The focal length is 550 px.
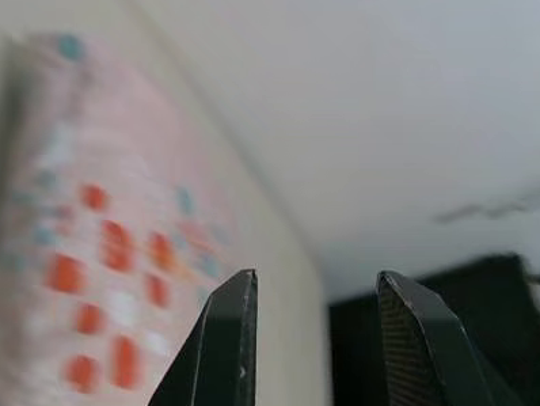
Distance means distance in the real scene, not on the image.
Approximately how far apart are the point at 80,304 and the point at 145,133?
0.199 meters

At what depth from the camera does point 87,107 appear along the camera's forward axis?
1.560ft

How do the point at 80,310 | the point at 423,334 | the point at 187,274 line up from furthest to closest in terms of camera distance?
the point at 187,274
the point at 80,310
the point at 423,334

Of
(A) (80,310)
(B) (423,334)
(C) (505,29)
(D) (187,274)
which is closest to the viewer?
(B) (423,334)

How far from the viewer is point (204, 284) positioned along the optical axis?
1.658ft

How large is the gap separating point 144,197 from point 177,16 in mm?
526

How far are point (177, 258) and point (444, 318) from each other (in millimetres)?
406

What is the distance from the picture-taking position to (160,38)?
85.9cm

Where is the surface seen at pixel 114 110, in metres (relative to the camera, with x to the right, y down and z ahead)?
(-0.141, -0.084, 0.501)

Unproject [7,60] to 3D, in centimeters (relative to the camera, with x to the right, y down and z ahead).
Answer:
(-25.7, -13.9, 53.9)

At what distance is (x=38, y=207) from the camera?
1.294ft

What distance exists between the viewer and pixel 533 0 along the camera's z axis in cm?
85.8

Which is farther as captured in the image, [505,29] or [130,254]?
[505,29]

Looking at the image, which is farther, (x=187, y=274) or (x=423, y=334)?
(x=187, y=274)

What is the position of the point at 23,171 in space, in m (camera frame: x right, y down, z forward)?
(-0.186, -0.024, 0.416)

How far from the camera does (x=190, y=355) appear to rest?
0.268 ft

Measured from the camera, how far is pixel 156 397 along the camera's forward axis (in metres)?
0.076

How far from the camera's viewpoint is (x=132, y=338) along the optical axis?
0.391 m

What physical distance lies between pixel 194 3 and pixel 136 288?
0.614 m

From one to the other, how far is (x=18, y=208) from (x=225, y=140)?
0.558 meters

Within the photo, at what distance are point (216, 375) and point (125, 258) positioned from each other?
36.1 centimetres

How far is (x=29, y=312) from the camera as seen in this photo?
0.344 metres

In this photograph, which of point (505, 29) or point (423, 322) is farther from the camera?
point (505, 29)
